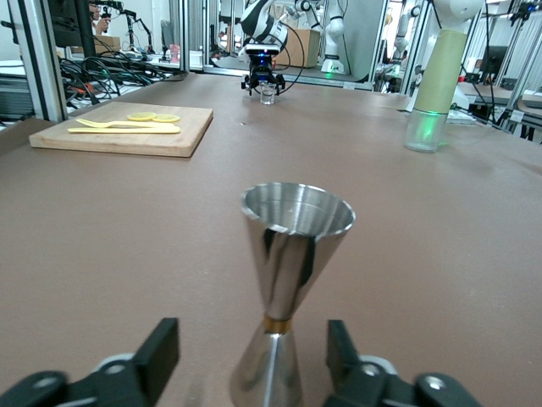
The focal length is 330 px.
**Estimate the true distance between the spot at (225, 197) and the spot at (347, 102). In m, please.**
1.045 m

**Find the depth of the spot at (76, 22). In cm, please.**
112.4 cm

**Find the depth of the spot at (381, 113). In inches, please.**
44.5 in

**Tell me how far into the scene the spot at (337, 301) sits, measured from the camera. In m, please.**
0.256 m

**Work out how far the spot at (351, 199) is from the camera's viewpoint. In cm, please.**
43.7 cm

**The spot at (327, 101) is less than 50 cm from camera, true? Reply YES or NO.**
NO

